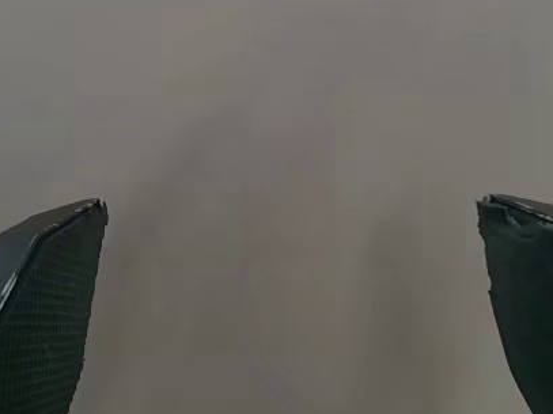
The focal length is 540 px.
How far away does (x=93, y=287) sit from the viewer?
0.315 feet

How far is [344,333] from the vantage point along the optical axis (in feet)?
0.382

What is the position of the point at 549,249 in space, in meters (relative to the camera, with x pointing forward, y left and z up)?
(0.078, -0.038, -0.006)

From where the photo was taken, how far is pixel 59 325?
0.251 feet

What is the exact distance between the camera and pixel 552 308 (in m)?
0.078

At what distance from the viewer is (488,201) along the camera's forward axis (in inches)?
3.88

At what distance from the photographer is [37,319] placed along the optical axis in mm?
69

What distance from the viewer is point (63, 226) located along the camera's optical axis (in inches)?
3.15

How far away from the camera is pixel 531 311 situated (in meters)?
0.083

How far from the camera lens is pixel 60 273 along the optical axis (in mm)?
77
